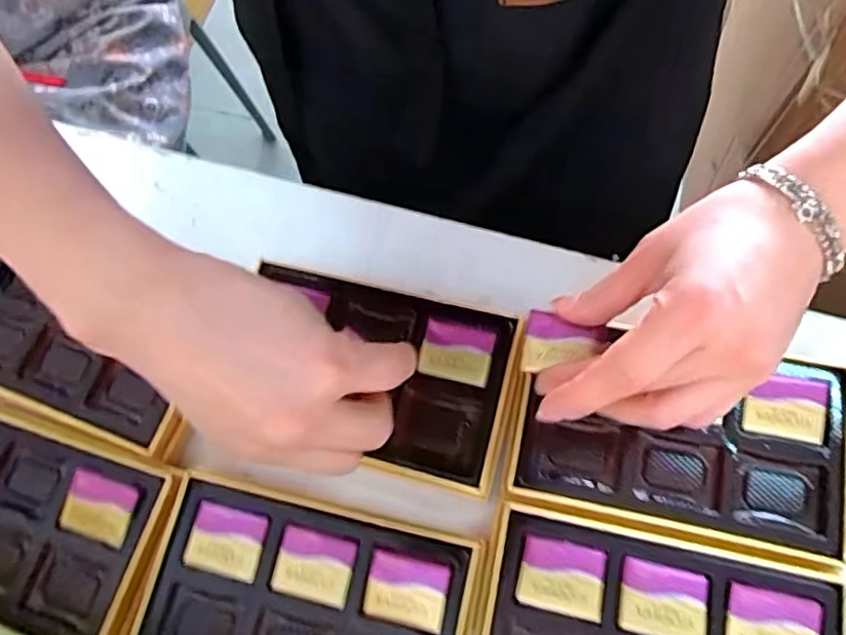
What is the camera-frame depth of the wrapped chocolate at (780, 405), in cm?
31.6
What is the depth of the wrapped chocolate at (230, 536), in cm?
32.3
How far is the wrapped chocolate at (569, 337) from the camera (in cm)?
30.2
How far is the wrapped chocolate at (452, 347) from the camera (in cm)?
34.2
